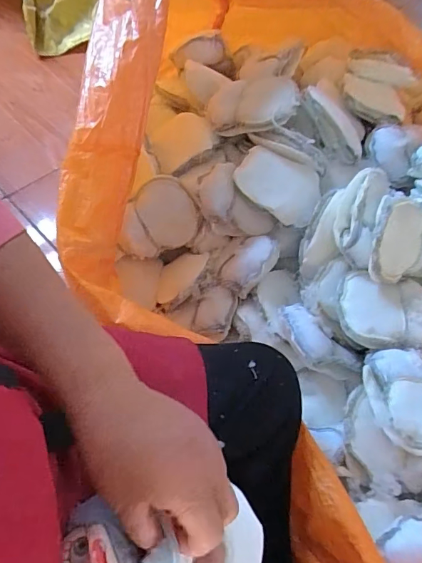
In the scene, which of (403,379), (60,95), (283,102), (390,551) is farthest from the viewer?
(60,95)

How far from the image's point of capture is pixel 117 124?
2.039 ft

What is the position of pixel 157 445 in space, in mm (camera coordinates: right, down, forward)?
(-33, 101, 258)

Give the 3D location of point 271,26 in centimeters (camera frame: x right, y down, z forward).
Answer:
(13.6, -57.7, 94.4)

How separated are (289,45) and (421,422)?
86.1cm

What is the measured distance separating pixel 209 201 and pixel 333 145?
27.9cm

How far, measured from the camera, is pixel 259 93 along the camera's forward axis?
809 mm

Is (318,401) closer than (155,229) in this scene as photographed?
Yes

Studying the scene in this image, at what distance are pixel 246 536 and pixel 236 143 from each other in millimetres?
729

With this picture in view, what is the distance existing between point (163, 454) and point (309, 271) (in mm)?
567

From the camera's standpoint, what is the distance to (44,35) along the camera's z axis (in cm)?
128.1

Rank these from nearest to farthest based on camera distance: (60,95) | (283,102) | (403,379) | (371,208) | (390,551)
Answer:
(390,551), (403,379), (371,208), (283,102), (60,95)

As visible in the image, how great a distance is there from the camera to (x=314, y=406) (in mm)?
744

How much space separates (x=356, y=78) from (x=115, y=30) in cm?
58.1

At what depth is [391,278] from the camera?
2.342 ft

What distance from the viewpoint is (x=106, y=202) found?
62.7cm

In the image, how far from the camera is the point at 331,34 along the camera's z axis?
0.931 metres

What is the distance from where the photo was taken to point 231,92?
0.833 meters

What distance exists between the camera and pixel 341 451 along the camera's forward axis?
61.1cm

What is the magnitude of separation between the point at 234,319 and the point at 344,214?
0.271 m

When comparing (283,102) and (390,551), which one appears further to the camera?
(283,102)

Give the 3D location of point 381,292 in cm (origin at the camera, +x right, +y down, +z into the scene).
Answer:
(29.0, 1.9, 70.9)

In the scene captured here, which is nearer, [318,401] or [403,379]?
[403,379]
